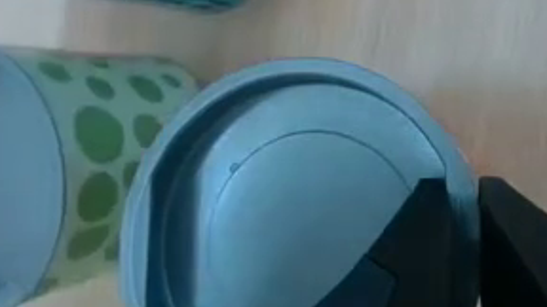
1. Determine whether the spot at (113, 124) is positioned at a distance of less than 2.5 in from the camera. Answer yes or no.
No
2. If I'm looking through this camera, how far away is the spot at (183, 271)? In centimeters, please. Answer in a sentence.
The depth of the spot at (183, 271) is 12.6 cm.
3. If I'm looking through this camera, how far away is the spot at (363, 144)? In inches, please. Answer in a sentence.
In this image, the depth of the spot at (363, 144) is roughly 4.3 in.
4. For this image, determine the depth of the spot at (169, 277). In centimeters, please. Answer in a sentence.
The spot at (169, 277) is at a depth of 12.7 cm.
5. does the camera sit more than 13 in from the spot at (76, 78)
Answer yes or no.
No
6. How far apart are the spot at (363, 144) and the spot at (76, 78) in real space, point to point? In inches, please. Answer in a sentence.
The straight-line distance between the spot at (363, 144) and the spot at (76, 78) is 3.1 in.
